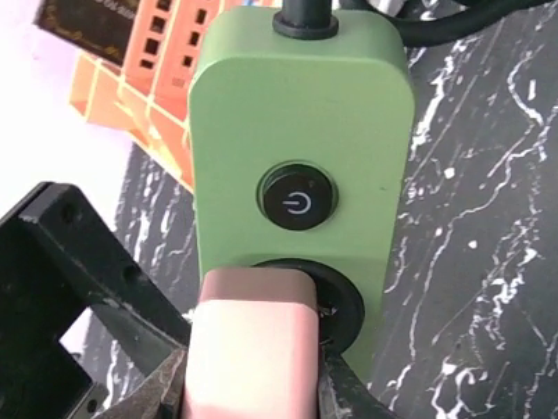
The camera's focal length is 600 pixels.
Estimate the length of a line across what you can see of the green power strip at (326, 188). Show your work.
Physical size ≈ 4.3 cm
Edge pixels: (194, 166), (399, 200)
Apparent size = √((399 − 194)² + (200 − 166)²) = 208 px
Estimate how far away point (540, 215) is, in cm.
31.6
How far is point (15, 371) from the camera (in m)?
0.22
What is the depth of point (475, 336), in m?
0.34
